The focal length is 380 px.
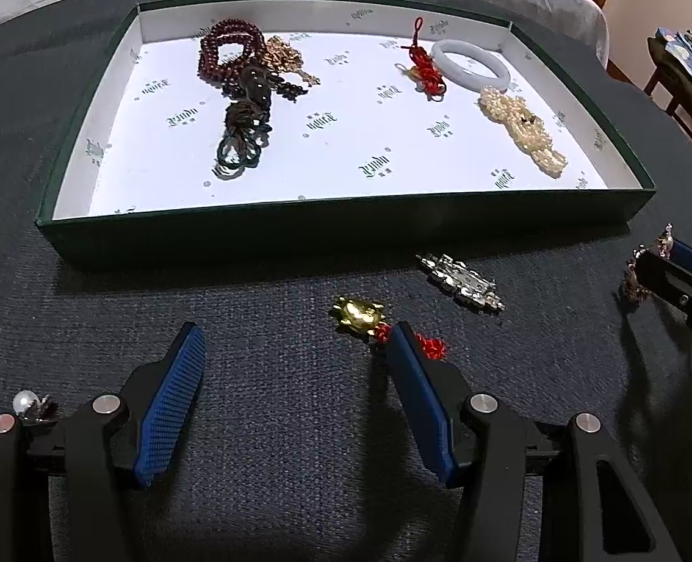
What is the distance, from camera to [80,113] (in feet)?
0.435

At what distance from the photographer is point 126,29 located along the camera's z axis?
0.583ft

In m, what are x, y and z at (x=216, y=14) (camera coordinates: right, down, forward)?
(-0.091, -0.196, 0.215)

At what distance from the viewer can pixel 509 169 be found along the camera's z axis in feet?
0.667

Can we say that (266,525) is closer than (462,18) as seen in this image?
Yes

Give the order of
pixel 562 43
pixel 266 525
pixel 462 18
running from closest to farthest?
1. pixel 266 525
2. pixel 462 18
3. pixel 562 43

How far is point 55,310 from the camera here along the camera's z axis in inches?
4.68

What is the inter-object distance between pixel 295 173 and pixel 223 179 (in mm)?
34

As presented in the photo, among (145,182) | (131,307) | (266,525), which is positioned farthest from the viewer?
(145,182)

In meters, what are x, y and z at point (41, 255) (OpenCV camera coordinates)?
(-0.134, -0.007, 0.127)

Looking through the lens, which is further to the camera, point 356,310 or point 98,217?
point 356,310

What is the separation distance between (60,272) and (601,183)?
0.329 metres

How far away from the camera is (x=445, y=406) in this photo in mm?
82

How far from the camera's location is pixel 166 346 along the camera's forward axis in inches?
4.90

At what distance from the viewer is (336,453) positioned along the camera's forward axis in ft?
0.391

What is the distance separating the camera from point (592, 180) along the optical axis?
0.720ft

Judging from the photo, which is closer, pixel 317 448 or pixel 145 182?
pixel 317 448

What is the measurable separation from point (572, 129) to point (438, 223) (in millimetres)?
194

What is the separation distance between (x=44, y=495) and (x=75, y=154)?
140 millimetres

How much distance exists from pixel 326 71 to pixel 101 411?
0.232 metres

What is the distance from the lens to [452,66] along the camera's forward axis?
23.8 cm

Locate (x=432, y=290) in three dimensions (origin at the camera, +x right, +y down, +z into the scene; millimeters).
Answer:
(36, 5, 156)

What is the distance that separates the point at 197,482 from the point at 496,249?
160 millimetres
